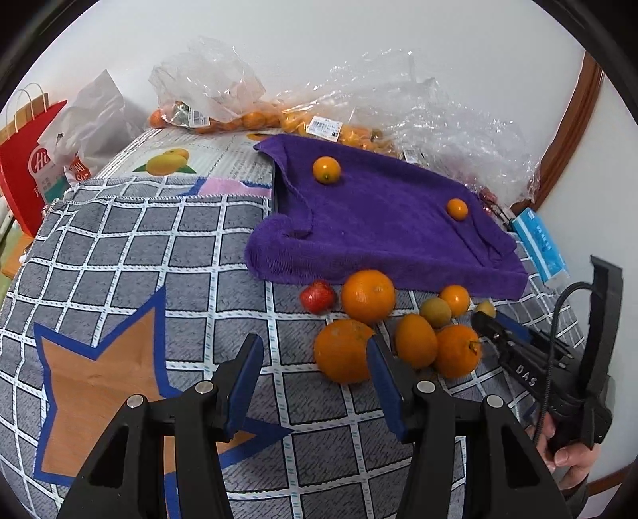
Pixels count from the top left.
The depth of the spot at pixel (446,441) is 4.9 cm.
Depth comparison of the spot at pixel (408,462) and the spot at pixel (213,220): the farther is the spot at pixel (213,220).
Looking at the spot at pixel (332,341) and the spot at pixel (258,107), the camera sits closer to the spot at pixel (332,341).
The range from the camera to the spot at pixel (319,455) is 11.3 cm.
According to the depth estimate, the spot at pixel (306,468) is 10.7 cm from the camera.
